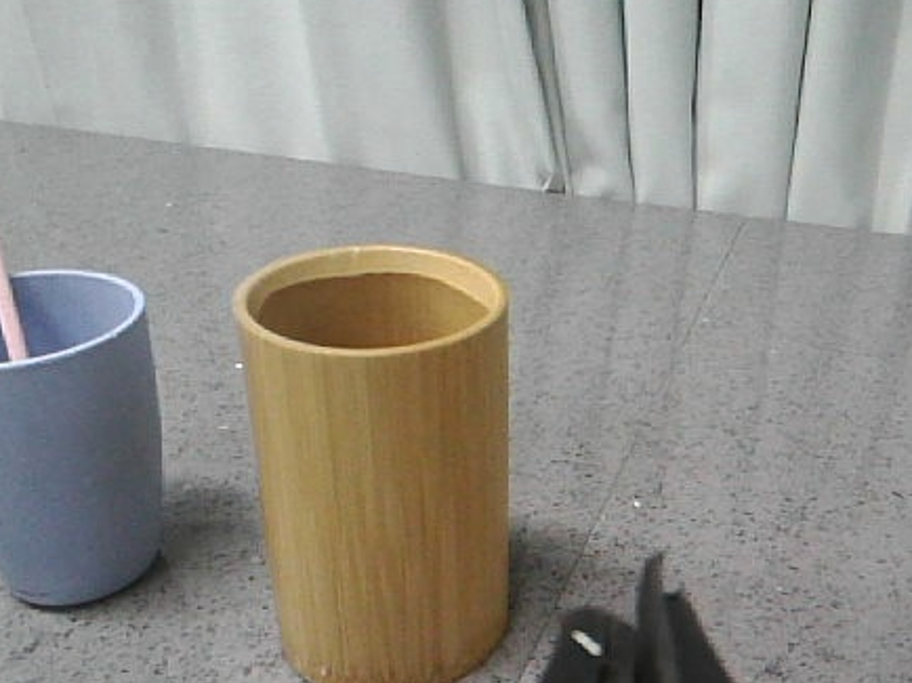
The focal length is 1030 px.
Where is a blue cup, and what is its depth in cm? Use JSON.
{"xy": [55, 482], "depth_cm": 34.6}
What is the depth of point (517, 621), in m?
0.382
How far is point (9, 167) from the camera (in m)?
0.824
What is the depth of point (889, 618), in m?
0.391
